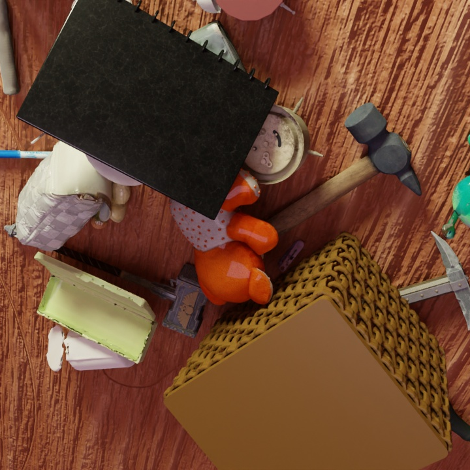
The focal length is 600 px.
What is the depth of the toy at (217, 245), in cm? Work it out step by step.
Edges: (171, 201), (268, 302)
Real size across the line of sight: about 17.5 cm
Size in pixels = sqrt((268 - 171)^2 + (302 - 201)^2) = 140 px
Distance from the camera = focal length * real size / size in pixels = 600 * 17.5 / 140 = 75.0 cm
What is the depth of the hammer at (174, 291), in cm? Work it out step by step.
Edges: (62, 246), (194, 335)
Real size across the line of sight: about 23.5 cm
Size in pixels = sqrt((194 - 62)^2 + (335 - 246)^2) = 159 px
Distance from the camera = focal length * real size / size in pixels = 600 * 23.5 / 159 = 88.7 cm
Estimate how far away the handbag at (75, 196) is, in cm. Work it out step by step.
Edges: (86, 156), (20, 243)
Real size across the line of sight: about 14.3 cm
Size in pixels = sqrt((86 - 20)^2 + (243 - 156)^2) = 109 px
Distance from the camera = focal length * real size / size in pixels = 600 * 14.3 / 109 = 78.7 cm
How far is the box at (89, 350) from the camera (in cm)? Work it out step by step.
Edges: (50, 330), (132, 366)
Real size across the line of sight: about 14.0 cm
Size in pixels = sqrt((132 - 50)^2 + (366 - 330)^2) = 90 px
Distance from the camera = focal length * real size / size in pixels = 600 * 14.0 / 90 = 93.3 cm
